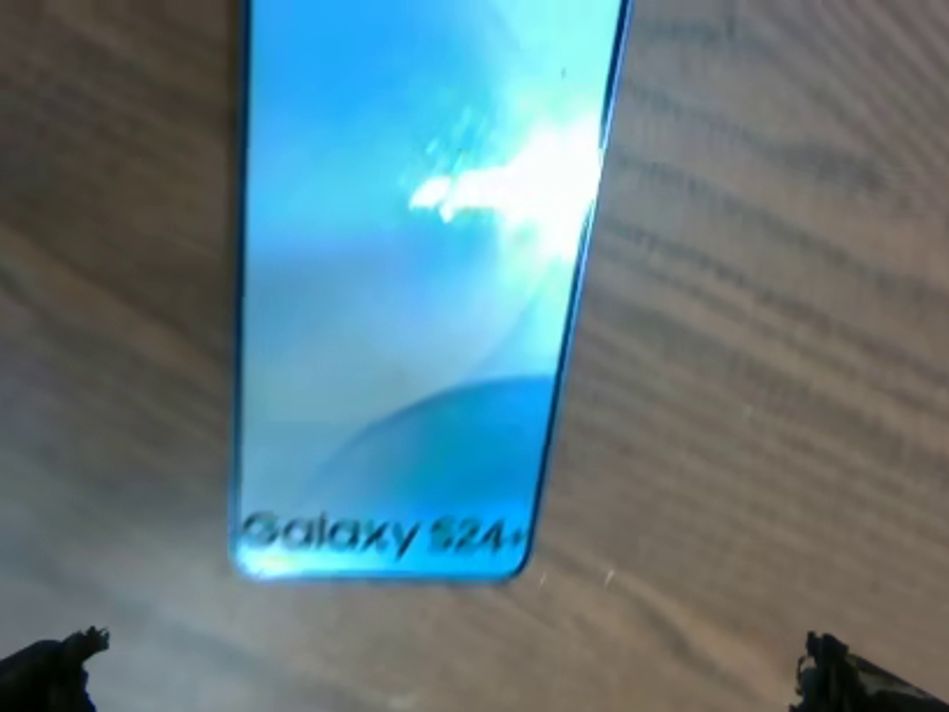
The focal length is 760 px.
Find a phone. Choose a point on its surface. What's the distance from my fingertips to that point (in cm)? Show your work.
Where the fingertips would meet: at (444, 685), depth ≈ 9.5 cm
Phone: at (411, 279), depth ≈ 16.3 cm
Ahead = object depth − fingertip depth = 16.3 − 9.5 = 6.8 cm
Right of the fingertips ≈ -0.8 cm
Down from the fingertips ≈ -6.4 cm
Distance = √(ahead² + right² + down²) = √(6.8² + (-0.8)² + (-6.4)²) = 9.4 cm
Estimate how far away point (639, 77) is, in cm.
16.4
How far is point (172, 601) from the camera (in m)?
0.193
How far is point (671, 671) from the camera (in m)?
0.228
